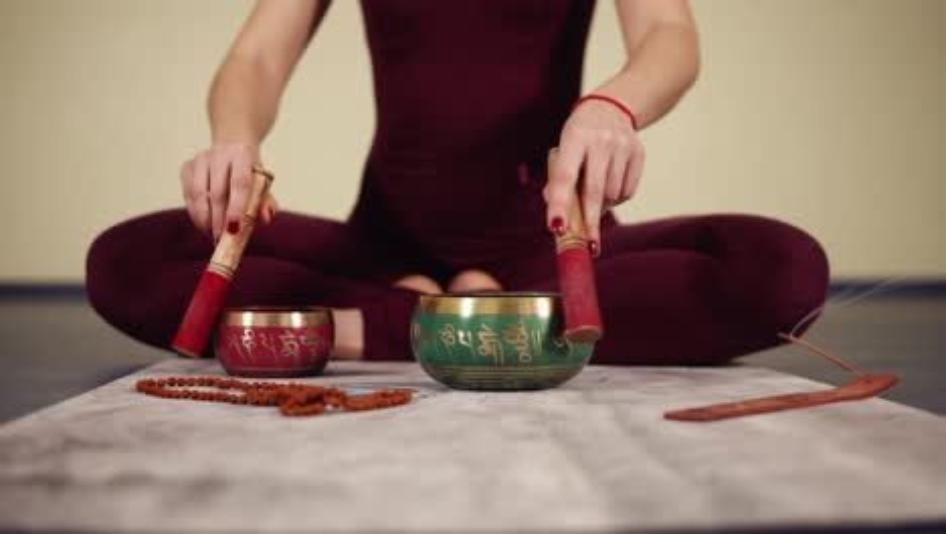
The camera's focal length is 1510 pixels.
How far would I have to move to get from the green singing bowl @ 496,340 to the mallet with red leather wrap @ 577,274 in a straight line? -> I'd say 3.6 inches.
Grasp planning: width of the mallet with red leather wrap @ 577,274? -> Close to 1.1 inches.
What size is the mallet with red leather wrap @ 577,274 along its longest edge? -> Approximately 6.0 inches.
Between the two, the red singing bowl @ 273,340 and the green singing bowl @ 496,340, which is the larger? -> I think the green singing bowl.
Which one is more in the foreground, the mallet with red leather wrap @ 577,274 or the red singing bowl @ 273,340? -> Pretty sure it's the mallet with red leather wrap.
